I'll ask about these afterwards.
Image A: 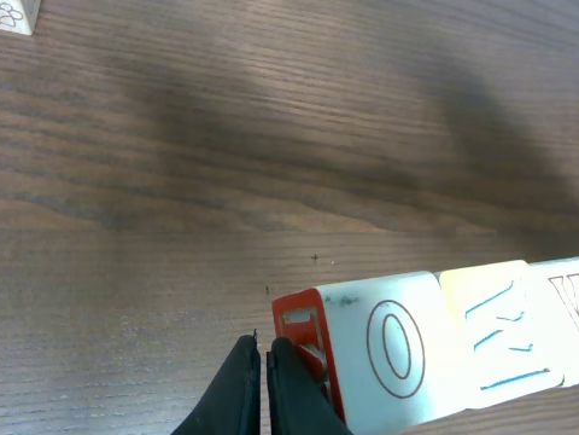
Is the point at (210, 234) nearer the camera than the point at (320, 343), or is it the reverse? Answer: the point at (320, 343)
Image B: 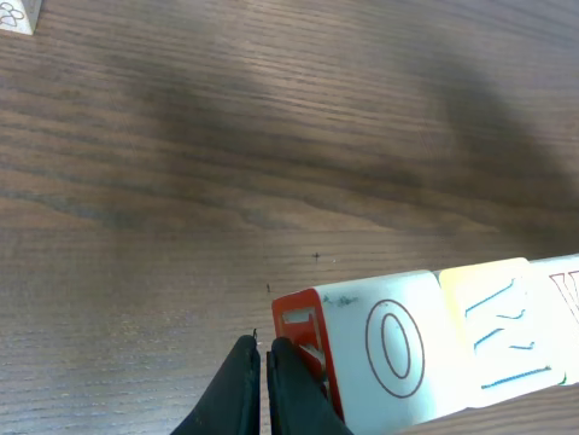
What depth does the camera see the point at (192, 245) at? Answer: 22.0 centimeters
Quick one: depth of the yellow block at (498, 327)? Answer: 9.1 centimeters
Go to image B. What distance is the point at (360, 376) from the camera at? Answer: 7.6 centimeters
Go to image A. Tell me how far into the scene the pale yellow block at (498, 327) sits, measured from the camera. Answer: 9.2 centimeters
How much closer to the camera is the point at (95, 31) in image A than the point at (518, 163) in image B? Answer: 11.2 centimeters
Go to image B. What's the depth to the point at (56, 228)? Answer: 19.5 centimeters
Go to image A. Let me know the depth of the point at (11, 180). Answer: 19.2 centimeters
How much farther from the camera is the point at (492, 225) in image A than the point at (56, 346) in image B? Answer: 13.2 centimeters
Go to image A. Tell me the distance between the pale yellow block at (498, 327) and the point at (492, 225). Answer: 25.1 centimeters
